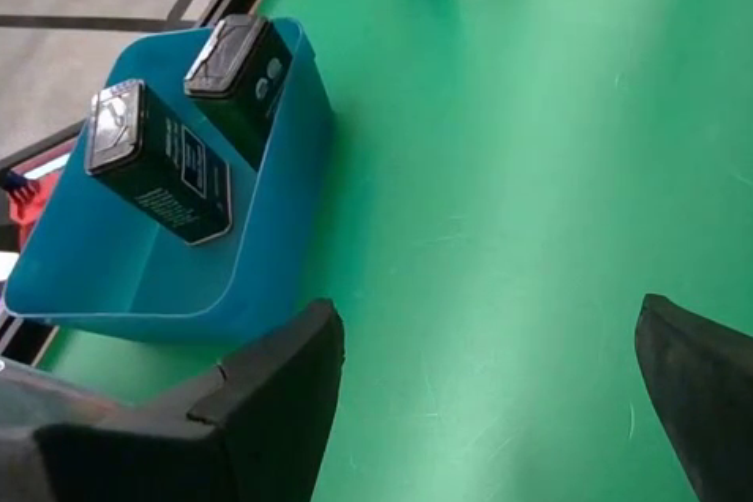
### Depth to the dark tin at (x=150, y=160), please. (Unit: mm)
About 261 mm.

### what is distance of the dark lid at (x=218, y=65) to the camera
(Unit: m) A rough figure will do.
It's about 0.27 m away.

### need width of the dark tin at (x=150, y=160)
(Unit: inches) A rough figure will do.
Around 2 in across.

